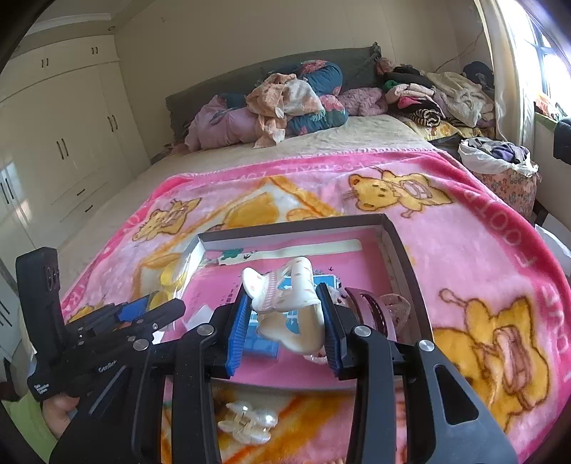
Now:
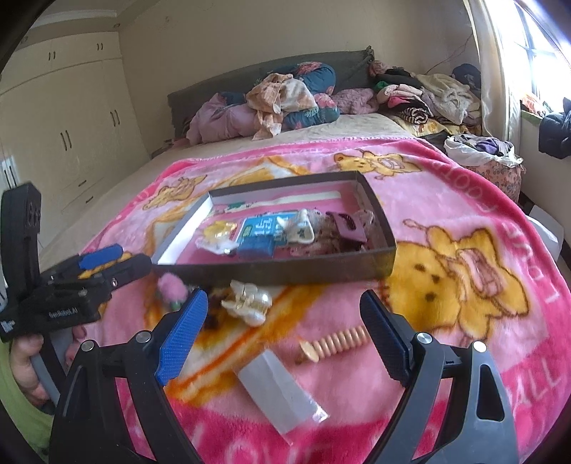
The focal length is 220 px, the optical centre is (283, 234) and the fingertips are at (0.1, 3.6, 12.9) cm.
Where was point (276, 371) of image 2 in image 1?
out of view
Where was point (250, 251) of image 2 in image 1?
[249, 353]
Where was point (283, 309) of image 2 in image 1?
[290, 425]
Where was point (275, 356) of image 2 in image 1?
out of view
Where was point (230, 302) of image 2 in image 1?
[229, 423]
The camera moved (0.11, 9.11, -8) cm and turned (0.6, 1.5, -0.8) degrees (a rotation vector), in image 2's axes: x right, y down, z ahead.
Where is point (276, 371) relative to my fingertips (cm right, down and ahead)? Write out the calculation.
In image 1: out of view, so can't triangulate
Estimated depth ≈ 15.0 cm
Right of the camera ≈ -0.6 cm
Down from the camera ≈ 10.9 cm
From the fingertips = (right, down, depth) − fingertips = (-0.6, 10.9, 15.0) − (0.1, 3.6, 12.9) = (-0.7, 7.3, 2.1) cm
Would closing now pinch that exact spot? no
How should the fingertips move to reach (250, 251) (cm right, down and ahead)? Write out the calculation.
In image 1: (249, 353)
Lens distortion: too large to triangulate
Estimated depth ≈ 26.2 cm
Right of the camera = (x − centre x) × depth ÷ focal length = (250 − 283) × 26.2 ÷ 220 = -3.9 cm
Down from the camera = (y − centre y) × depth ÷ focal length = (251 − 234) × 26.2 ÷ 220 = 2.0 cm
From the fingertips = (right, down, depth) − fingertips = (-3.9, 2.0, 26.2) − (0.1, 3.6, 12.9) = (-4.0, -1.6, 13.3) cm
Would closing now pinch that exact spot? no
